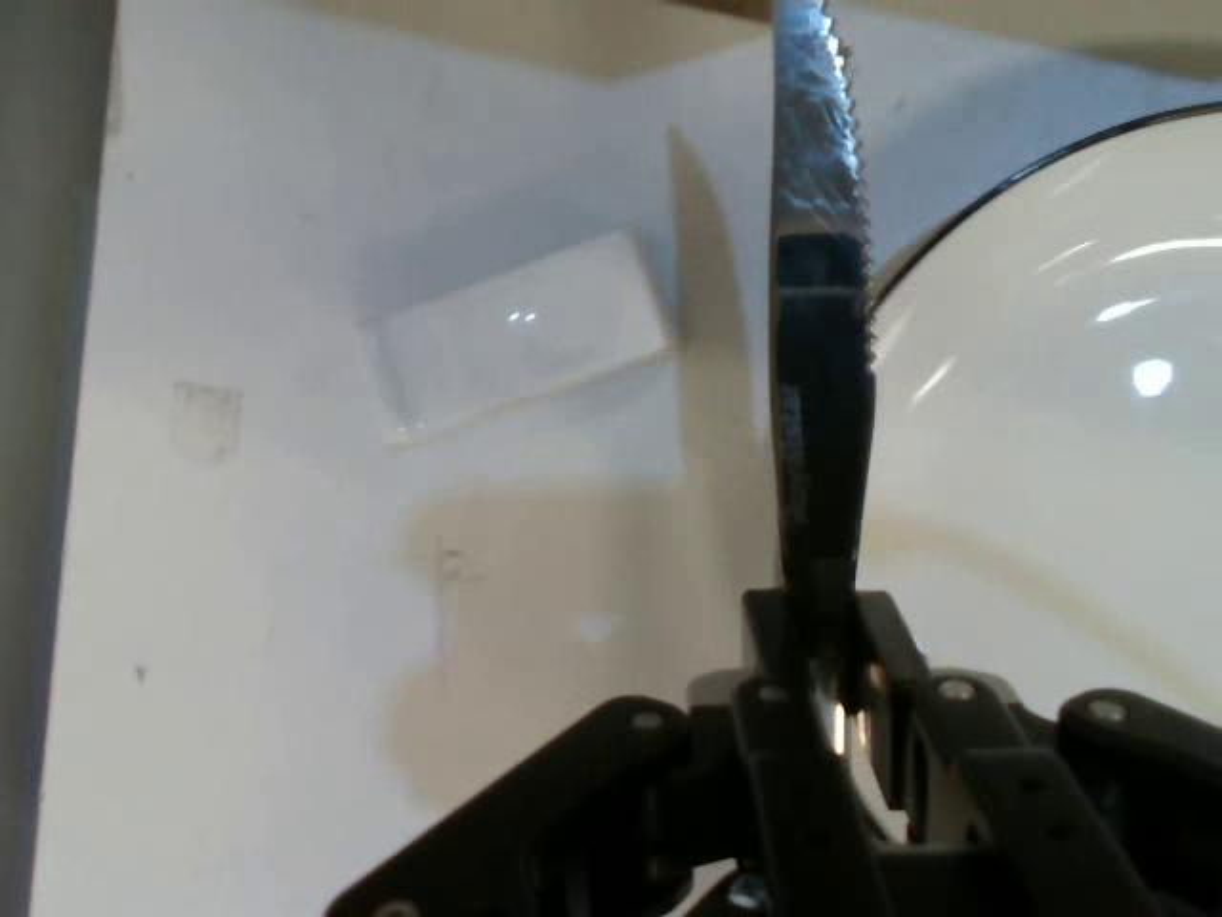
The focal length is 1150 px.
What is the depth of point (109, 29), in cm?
31.1
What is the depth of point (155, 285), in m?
0.305
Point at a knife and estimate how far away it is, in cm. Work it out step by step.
Location: (821, 323)
Edge pixels: (772, 305), (866, 303)
Size in pixels = sqrt((866 - 772)**2 + (305 - 303)**2) = 94 px
Actual size ~ 1.3 cm
Depth = focal length * actual size / size in pixels = 1150 * 1.3 / 94 = 15.9 cm
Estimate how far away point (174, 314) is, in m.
0.304
